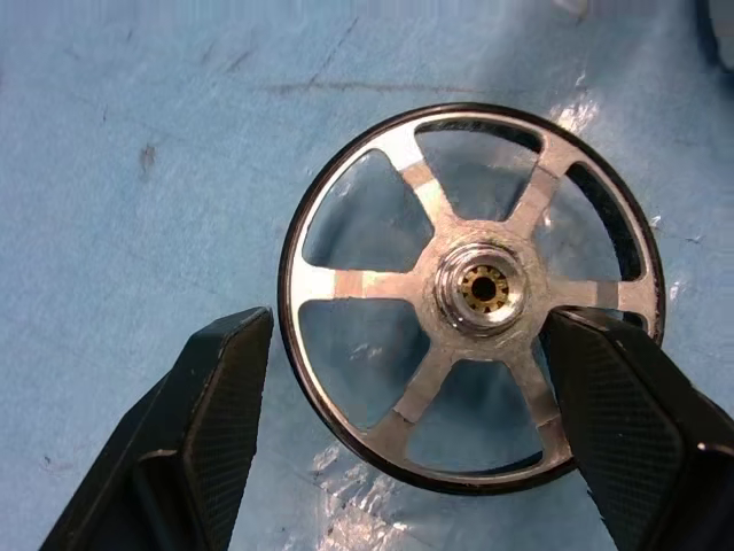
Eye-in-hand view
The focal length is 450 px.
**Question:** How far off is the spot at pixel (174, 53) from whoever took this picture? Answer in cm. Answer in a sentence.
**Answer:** In camera coordinates, the spot at pixel (174, 53) has a depth of 14.8 centimetres.

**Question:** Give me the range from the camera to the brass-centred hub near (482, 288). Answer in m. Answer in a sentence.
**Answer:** The distance from the camera to the brass-centred hub near (482, 288) is 0.094 metres.

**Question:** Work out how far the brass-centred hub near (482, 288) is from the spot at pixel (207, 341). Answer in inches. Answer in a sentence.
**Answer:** The straight-line distance between the brass-centred hub near (482, 288) and the spot at pixel (207, 341) is 2.2 inches.

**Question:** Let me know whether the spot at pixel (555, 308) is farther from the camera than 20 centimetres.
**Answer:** no

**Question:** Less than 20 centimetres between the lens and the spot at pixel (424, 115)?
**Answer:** yes

